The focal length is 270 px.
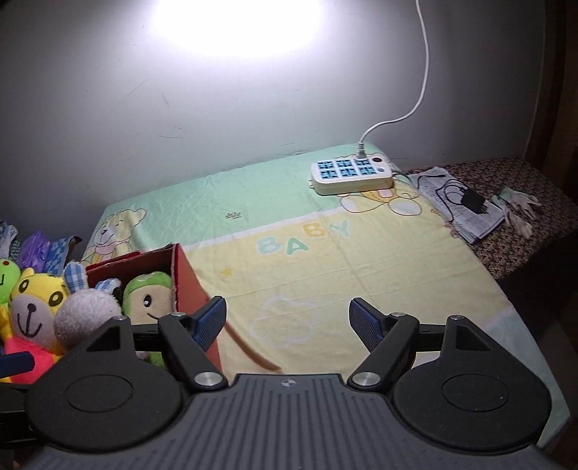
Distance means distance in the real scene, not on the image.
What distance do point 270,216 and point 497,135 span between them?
3.243ft

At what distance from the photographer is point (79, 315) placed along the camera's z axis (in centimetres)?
17.4

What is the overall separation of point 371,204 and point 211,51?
47.8 centimetres

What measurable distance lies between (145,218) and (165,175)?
0.462ft

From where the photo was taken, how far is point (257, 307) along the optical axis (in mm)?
366

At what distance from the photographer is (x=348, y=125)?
66.9 cm

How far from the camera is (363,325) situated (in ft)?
0.37

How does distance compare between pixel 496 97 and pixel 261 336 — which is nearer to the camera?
pixel 261 336

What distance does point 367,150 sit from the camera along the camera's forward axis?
656mm

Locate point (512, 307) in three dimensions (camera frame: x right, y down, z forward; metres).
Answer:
(0.338, 0.111, 0.296)

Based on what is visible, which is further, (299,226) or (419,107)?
(419,107)

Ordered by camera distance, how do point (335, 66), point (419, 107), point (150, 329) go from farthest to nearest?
point (419, 107)
point (335, 66)
point (150, 329)

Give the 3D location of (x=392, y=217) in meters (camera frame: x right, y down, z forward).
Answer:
(0.187, -0.032, 0.470)

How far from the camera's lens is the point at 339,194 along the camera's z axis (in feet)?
1.76

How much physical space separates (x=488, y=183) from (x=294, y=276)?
78.4 centimetres

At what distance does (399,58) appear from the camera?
561 millimetres

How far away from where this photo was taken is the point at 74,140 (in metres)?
0.49
